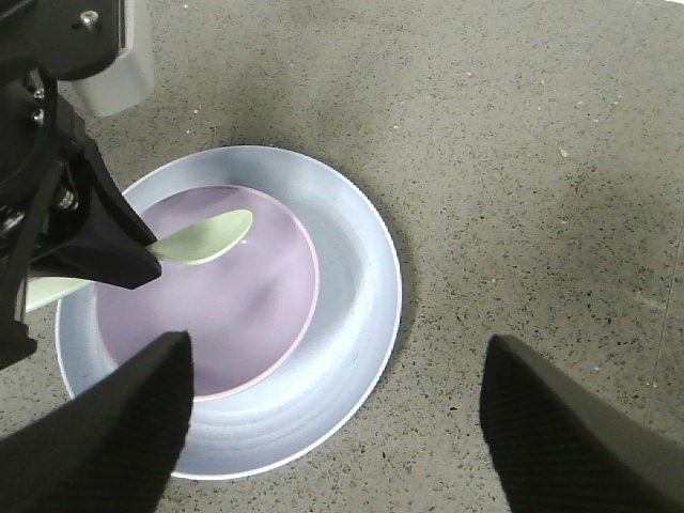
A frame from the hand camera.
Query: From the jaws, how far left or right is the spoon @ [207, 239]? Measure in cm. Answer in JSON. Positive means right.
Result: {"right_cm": -7.3}
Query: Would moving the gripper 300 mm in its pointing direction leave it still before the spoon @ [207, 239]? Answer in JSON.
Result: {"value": false}
